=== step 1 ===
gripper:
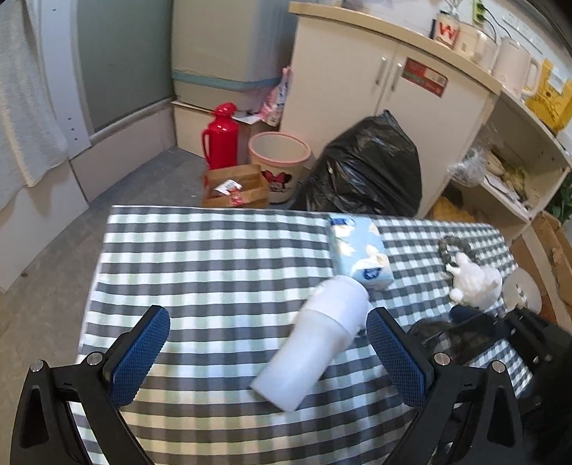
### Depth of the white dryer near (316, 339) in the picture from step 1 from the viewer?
roughly 13.5 cm

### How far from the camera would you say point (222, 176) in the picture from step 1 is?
roughly 69.6 cm

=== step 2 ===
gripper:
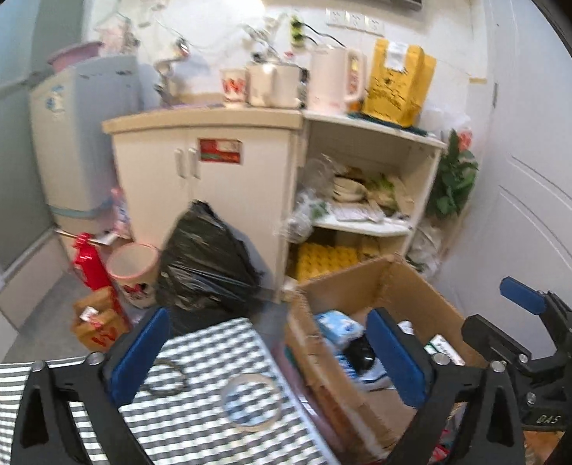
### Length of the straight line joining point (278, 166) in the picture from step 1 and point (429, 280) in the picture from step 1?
roughly 69.4 cm

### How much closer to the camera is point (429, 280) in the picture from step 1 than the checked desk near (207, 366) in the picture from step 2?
8.3 cm

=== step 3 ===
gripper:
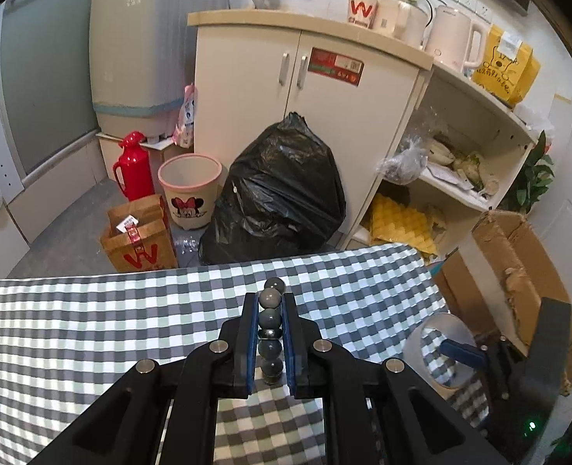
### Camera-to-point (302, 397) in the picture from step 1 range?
roughly 12.0 cm

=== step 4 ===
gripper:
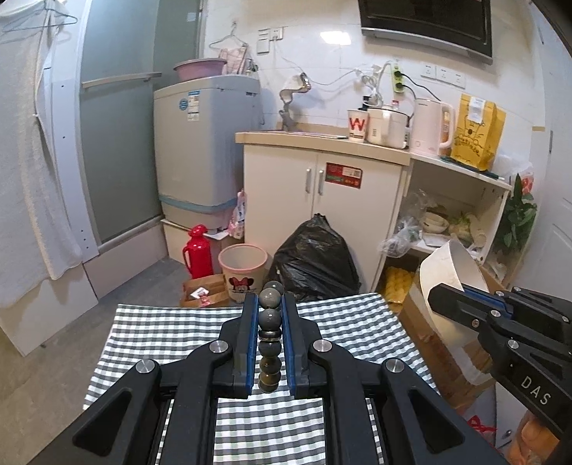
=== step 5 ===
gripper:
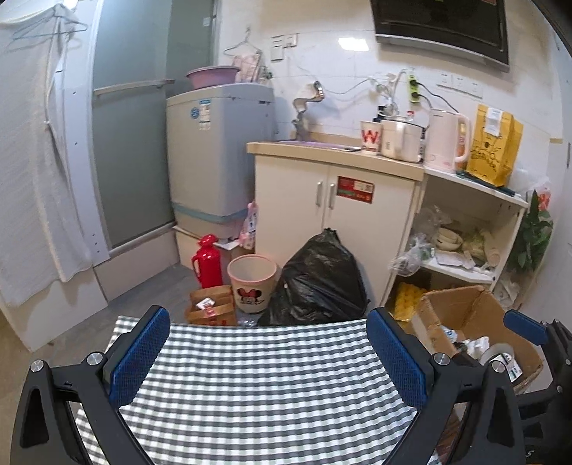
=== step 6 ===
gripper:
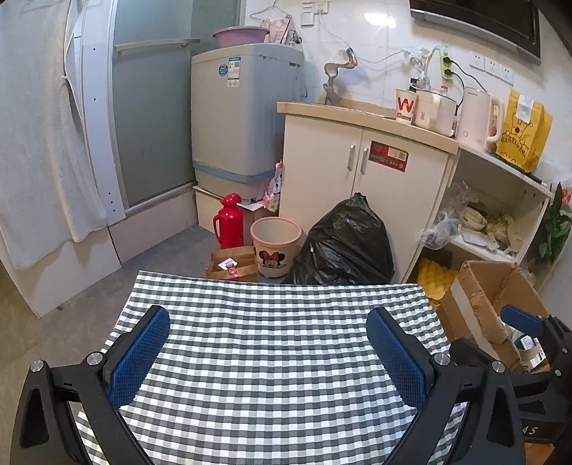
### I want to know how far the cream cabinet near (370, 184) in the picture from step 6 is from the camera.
roughly 89.7 cm

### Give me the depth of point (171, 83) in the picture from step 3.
roughly 68.4 cm

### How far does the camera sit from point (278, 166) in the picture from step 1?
roughly 83.0 cm

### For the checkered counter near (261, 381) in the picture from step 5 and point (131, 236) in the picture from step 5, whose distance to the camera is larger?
point (131, 236) in the picture from step 5

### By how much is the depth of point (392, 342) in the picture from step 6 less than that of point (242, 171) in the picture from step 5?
105.6 cm

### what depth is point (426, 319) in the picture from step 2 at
roughly 36.3 cm

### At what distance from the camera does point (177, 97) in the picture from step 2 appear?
roughly 98.1 cm

